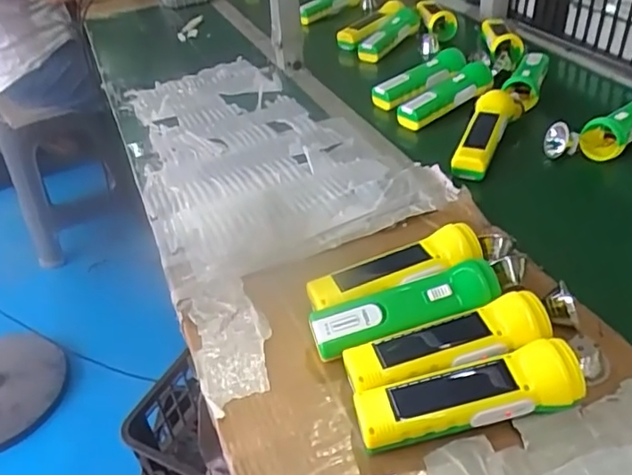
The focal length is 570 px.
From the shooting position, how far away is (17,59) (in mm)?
1429

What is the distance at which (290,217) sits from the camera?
2.213 ft

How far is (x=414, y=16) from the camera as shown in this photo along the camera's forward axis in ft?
3.747

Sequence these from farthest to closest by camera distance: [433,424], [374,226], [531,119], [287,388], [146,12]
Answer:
[146,12]
[531,119]
[374,226]
[287,388]
[433,424]

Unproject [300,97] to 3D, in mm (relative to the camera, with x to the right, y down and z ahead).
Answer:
(-25, -223, 916)

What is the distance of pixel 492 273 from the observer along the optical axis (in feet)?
1.672

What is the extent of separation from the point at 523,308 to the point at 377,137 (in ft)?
1.206

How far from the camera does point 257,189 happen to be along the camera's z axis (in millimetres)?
738

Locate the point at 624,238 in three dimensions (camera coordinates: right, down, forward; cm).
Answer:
(41.0, 0.2, 76.4)

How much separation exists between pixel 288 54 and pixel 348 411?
0.805 metres

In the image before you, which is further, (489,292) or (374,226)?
(374,226)

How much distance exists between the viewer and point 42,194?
5.877 feet

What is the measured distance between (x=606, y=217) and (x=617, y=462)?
1.452ft

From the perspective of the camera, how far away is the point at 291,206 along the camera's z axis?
2.249 feet

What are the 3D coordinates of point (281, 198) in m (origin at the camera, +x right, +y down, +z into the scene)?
(-0.043, -0.048, 0.712)

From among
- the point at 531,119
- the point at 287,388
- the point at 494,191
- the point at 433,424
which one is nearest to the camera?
the point at 433,424

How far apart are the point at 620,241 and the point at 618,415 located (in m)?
0.406

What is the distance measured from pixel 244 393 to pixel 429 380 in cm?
15.0

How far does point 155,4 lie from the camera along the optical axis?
4.620 ft

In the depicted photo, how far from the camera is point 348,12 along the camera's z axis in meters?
1.303

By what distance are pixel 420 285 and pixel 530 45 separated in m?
0.716

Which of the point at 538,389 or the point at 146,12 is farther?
the point at 146,12
